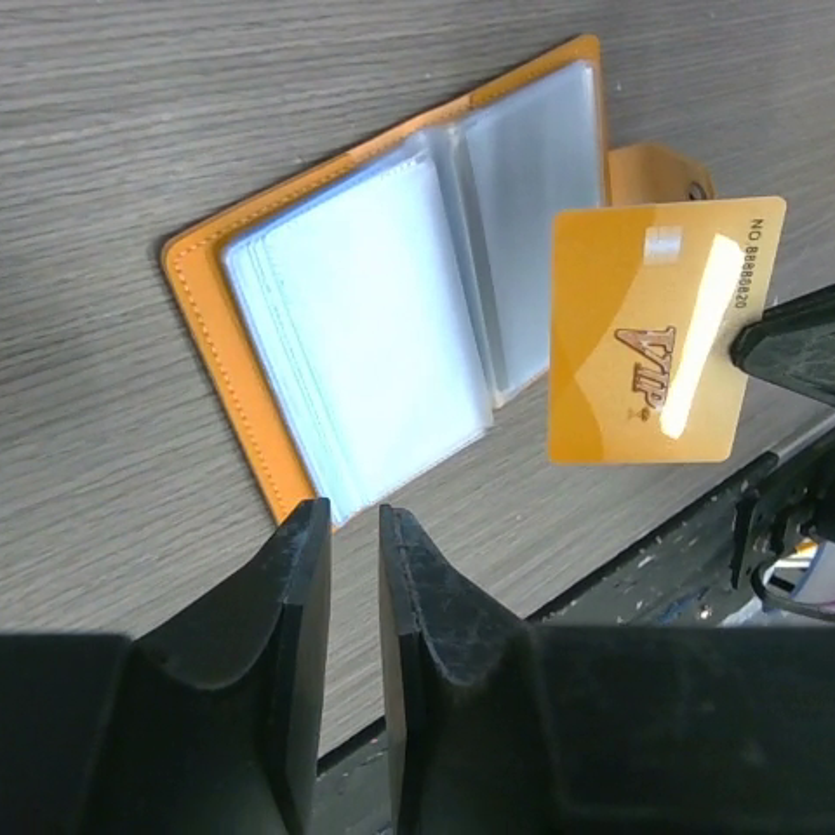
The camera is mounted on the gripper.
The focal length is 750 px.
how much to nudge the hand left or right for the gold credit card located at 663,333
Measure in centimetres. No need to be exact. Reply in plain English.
It's 8 centimetres to the right.
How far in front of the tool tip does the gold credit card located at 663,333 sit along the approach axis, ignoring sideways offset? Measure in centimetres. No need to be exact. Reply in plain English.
6 centimetres forward.
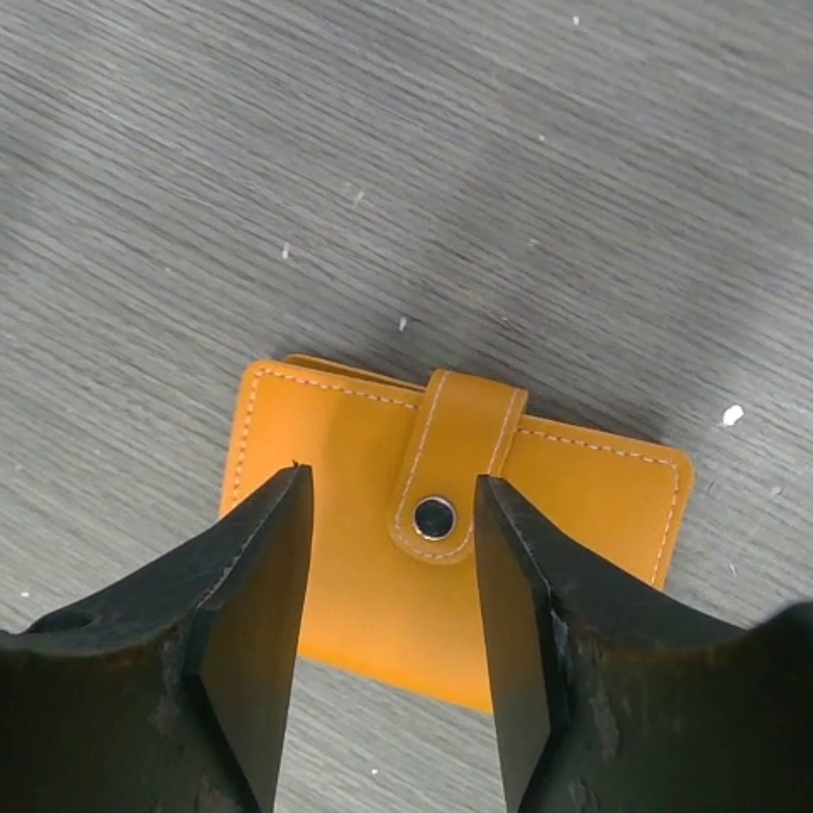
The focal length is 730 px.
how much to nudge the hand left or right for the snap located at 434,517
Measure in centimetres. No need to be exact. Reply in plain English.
It's 1 centimetre to the right.
